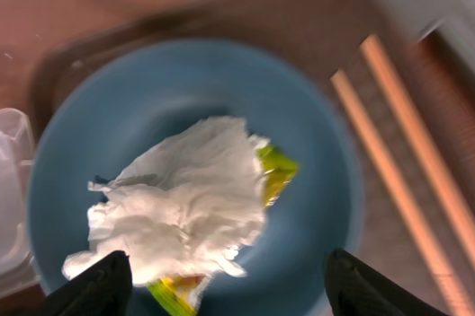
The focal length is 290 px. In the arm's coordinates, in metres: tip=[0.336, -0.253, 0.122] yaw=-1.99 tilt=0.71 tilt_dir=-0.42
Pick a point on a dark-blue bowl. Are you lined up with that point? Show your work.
Dark-blue bowl: at (182, 81)
Spot straight below the gripper: (223, 251)
Offset right in the image ~ -0.033 m
Offset up in the image ~ 0.120 m
Image right, in the arm's axes = (cos(yaw), sin(yaw)) = (cos(-1.99), sin(-1.99)) = (-0.407, -0.913)
Image up, in the arm's axes = (-sin(yaw), cos(yaw)) = (0.913, -0.407)
Move = offset right * image right + offset up * image up = -0.033 * (-0.407, -0.913) + 0.120 * (0.913, -0.407) = (0.123, -0.019) m
Target = tip + move = (0.336, -0.253) + (0.123, -0.019) = (0.459, -0.272) m
Length of the move = sqrt(0.123**2 + (-0.019)**2) = 0.124 m
Lined up (within 0.02 m)? 0.124 >= 0.02, so no
